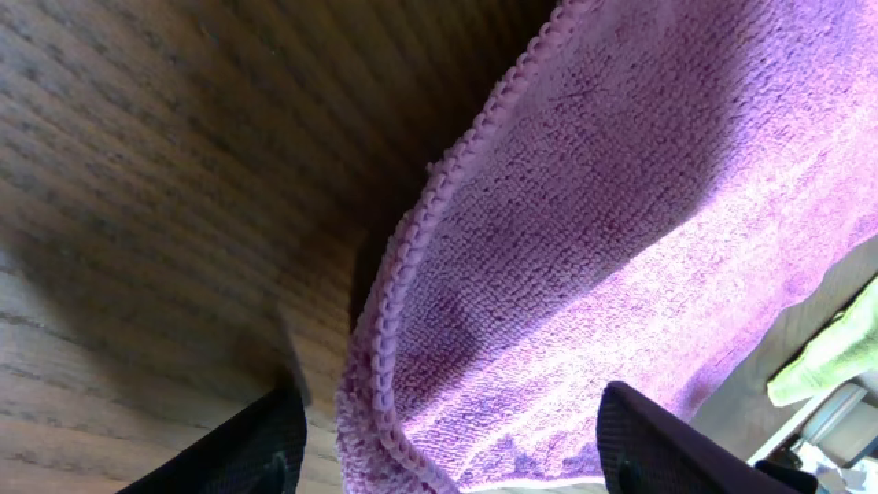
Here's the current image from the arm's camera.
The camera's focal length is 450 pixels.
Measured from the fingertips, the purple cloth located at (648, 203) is six centimetres away.
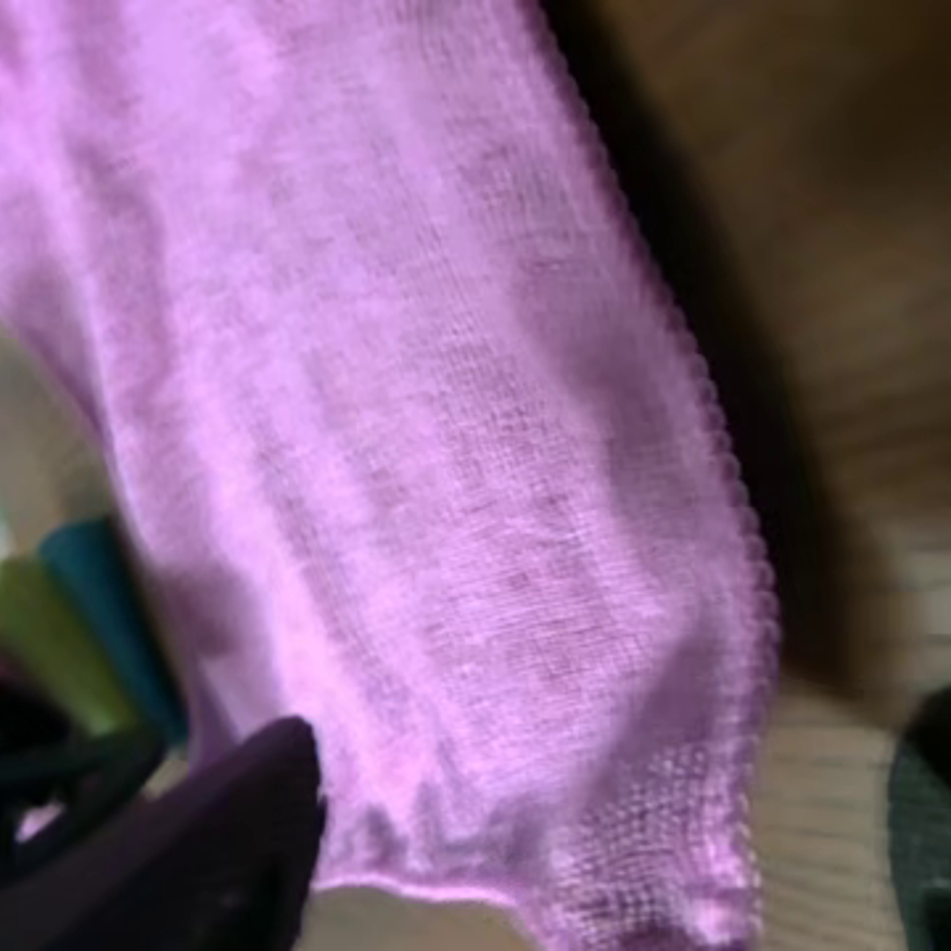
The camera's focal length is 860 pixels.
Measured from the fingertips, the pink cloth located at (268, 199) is thirteen centimetres away.
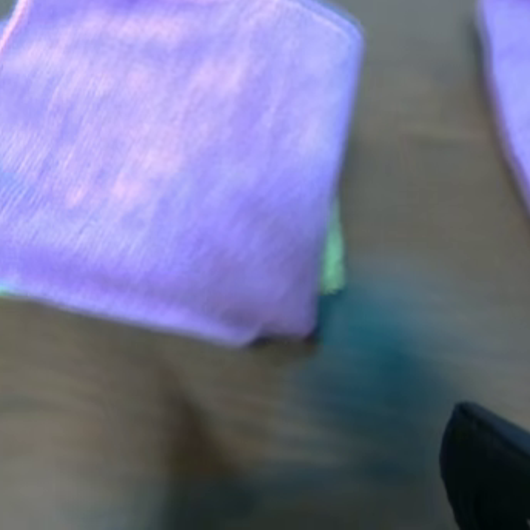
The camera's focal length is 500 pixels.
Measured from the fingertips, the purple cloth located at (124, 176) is eleven centimetres away.
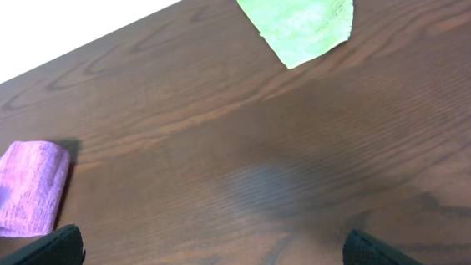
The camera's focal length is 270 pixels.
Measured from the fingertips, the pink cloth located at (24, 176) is thirty-nine centimetres away.
